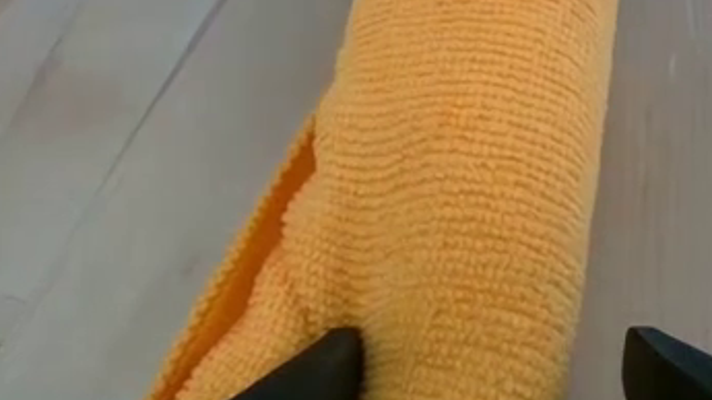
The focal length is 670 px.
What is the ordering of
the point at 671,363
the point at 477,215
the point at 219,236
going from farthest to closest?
the point at 219,236
the point at 477,215
the point at 671,363

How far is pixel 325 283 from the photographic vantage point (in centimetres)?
11.1

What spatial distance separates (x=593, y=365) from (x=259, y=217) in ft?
0.22

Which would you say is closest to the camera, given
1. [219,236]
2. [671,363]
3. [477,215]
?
[671,363]

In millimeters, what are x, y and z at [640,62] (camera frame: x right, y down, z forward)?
(67, -32, 152)

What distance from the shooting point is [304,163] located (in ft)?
0.41

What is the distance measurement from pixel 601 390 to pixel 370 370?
0.148ft

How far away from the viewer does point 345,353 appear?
0.10 m

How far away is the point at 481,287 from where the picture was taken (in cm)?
10.2

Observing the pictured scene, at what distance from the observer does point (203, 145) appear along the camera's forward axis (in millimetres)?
140

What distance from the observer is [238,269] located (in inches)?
4.56

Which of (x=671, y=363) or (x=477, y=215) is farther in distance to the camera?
(x=477, y=215)

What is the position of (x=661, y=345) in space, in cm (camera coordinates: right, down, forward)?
(4.5, 2.1, 9.2)

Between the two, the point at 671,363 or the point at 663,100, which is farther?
the point at 663,100

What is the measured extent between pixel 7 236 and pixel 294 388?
0.253 feet

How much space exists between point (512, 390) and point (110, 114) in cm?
9.9

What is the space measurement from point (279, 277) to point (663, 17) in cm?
11.4

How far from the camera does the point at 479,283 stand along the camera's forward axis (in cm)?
10.3

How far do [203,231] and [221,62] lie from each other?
0.04m

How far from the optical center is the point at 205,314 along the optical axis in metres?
0.11

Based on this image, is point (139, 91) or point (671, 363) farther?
point (139, 91)

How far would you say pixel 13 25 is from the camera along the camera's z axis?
15.6cm

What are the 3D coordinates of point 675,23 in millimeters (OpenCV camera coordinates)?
(78, -43, 157)
